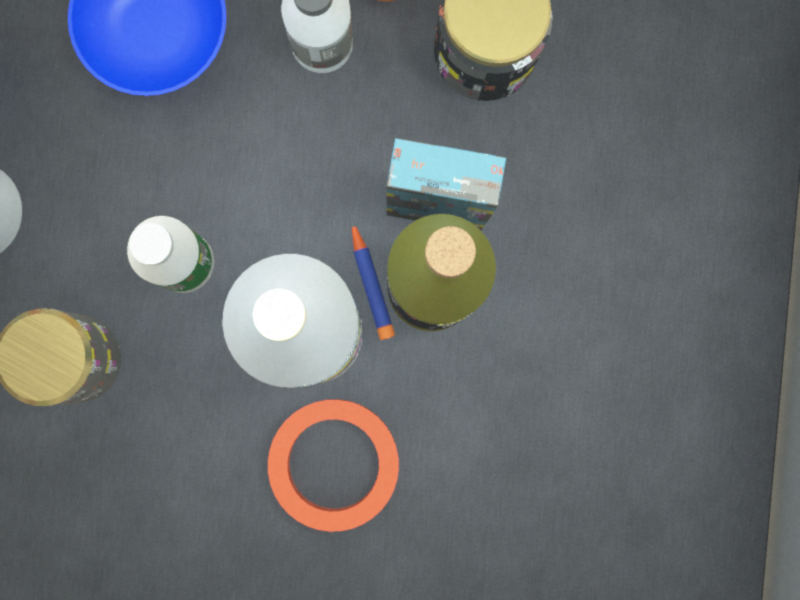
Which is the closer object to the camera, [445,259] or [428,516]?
[445,259]

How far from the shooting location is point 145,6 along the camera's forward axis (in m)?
1.035

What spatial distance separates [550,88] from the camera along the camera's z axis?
40.89 inches

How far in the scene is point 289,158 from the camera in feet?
3.386

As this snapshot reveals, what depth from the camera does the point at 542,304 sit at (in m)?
1.027

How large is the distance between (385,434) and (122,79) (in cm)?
37.2

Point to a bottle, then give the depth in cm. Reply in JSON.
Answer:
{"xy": [439, 272], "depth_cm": 72.5}

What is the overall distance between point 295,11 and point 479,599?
19.81 inches

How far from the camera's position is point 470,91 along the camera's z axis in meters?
1.007

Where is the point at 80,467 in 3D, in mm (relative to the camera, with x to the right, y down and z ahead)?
(-269, 141, 1014)

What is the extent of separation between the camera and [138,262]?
35.69 inches

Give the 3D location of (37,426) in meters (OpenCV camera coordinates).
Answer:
(-0.306, 0.107, 1.016)

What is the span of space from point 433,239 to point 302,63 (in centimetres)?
35.7

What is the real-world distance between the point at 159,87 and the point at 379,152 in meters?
0.193

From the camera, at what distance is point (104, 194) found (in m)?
1.028

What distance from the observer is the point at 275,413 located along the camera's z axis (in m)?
1.019

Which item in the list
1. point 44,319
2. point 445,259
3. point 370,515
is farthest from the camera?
point 370,515

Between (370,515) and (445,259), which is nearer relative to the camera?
(445,259)
